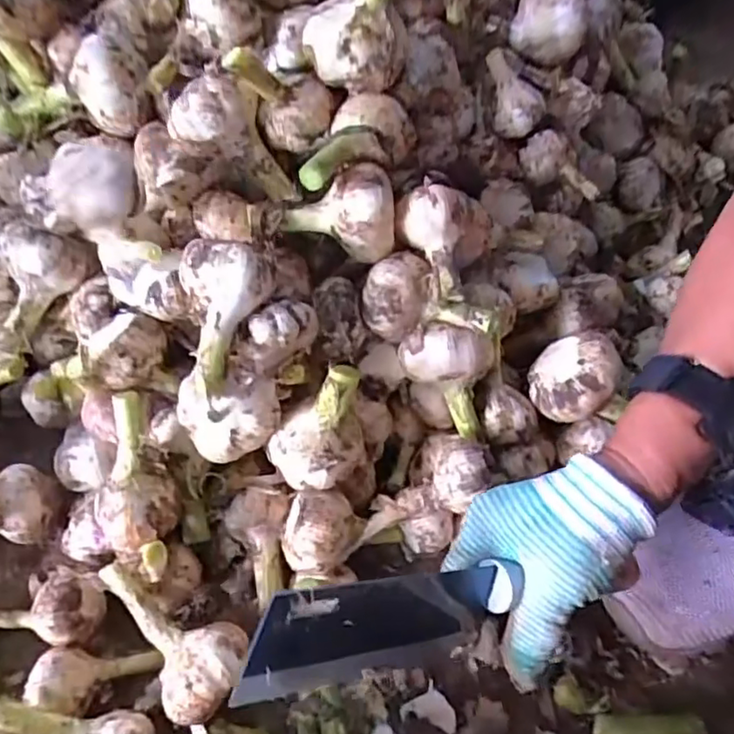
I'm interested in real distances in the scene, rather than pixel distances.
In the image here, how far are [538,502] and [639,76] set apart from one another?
0.555 m

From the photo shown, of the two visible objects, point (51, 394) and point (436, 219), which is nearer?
point (436, 219)

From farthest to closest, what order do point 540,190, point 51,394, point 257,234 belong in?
point 540,190, point 51,394, point 257,234

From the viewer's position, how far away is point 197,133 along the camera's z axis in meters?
0.369

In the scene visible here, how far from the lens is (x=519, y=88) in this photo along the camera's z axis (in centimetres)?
45.9

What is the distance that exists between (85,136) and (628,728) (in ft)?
1.710

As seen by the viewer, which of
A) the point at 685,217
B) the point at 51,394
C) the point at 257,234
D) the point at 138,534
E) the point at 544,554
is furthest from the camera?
the point at 685,217

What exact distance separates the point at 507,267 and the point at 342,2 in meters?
0.203

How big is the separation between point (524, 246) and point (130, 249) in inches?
10.66

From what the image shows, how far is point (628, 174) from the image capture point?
596mm

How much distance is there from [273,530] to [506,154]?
326mm

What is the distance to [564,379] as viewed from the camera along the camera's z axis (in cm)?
40.6

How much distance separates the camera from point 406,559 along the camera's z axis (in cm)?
41.4

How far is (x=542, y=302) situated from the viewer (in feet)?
1.472

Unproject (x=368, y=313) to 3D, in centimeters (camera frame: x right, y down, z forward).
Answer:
(0.1, -3.4, 39.0)

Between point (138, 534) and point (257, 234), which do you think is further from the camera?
point (257, 234)

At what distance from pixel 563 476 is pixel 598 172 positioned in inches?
15.24

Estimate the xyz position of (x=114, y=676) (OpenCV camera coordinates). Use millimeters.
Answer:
(-150, 184, 356)

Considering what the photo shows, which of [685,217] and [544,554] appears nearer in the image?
[544,554]

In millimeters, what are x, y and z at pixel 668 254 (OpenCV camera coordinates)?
(277, -102, 568)

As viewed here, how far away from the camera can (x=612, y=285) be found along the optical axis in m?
0.492

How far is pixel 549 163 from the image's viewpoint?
48.3cm

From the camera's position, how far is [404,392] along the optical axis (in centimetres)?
43.5
